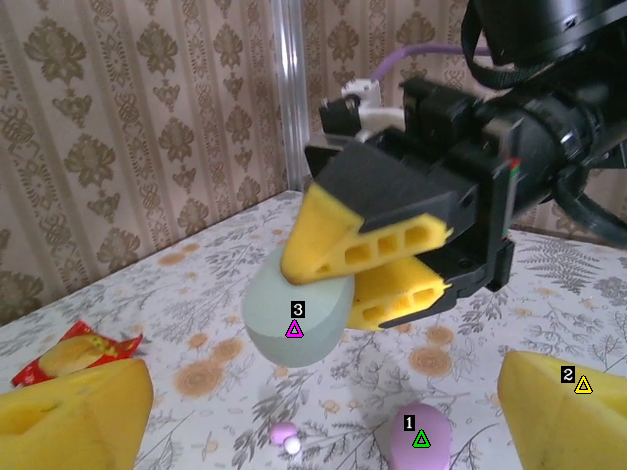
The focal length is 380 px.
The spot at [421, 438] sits 26.2 cm from the camera.
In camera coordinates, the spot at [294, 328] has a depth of 13.6 cm.
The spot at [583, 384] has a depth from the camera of 7.3 cm.
